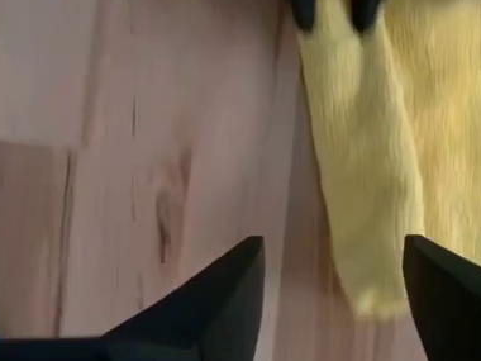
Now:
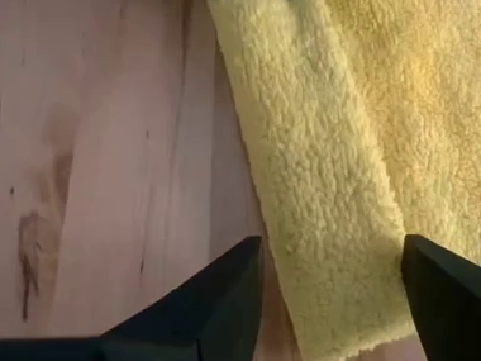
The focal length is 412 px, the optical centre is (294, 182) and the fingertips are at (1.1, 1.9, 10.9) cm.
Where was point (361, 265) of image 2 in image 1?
[394, 248]
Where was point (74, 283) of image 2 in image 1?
[194, 242]
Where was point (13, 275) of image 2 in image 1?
[153, 234]
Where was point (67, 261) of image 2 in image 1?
[189, 227]
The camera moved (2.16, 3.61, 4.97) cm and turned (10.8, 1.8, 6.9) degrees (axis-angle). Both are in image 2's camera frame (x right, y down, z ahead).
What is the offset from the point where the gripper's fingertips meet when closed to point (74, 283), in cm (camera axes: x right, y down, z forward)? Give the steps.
In image 1: (194, 242)
Lens distortion: small
Without the rotation = (194, 242) rotated by (-10.8, -1.8, -6.9) degrees = (188, 339)
Shift in x = 188 - 74 = 114 px
Pixels from centre = 188 - 294 = -106 px
Depth = (focal length · move right - pixels from centre · move ahead) / shift = (412 · 2.16 - (-106) · 4.97) / 114 = (889.92 - (-526.82)) / 114 = 1416.74 / 114 = 12.4 cm
Right of the camera = (x - centre x) · depth / focal length = (74 - 294) · 12.4 / 412 = -6.6 cm
Down from the camera = (y - centre y) · depth / focal length = (283 - 182) · 12.4 / 412 = 3.0 cm
Offset = (right, down, depth) - fingertips = (-6.6, 3.0, 12.4) - (1.1, 1.9, 10.9) = (-7.7, 1.1, 1.5) cm
Would the fingertips close on that exact spot? no
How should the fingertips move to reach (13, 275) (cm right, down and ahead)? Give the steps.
In image 1: (153, 234)
Lens distortion: small
Without the rotation = (153, 234) rotated by (-10.8, -1.8, -6.9) degrees = (144, 336)
Shift in x = 144 - 13 = 131 px
Pixels from centre = 144 - 294 = -150 px
Depth = (focal length · move right - pixels from centre · move ahead) / shift = (412 · 2.16 - (-150) · 4.97) / 131 = (889.92 - (-745.5)) / 131 = 1635.42 / 131 = 12.5 cm
Right of the camera = (x - centre x) · depth / focal length = (13 - 294) · 12.5 / 412 = -8.5 cm
Down from the camera = (y - centre y) · depth / focal length = (275 - 182) · 12.5 / 412 = 2.8 cm
Offset = (right, down, depth) - fingertips = (-8.5, 2.8, 12.5) - (1.1, 1.9, 10.9) = (-9.6, 0.9, 1.6) cm
Would the fingertips close on that exact spot? no
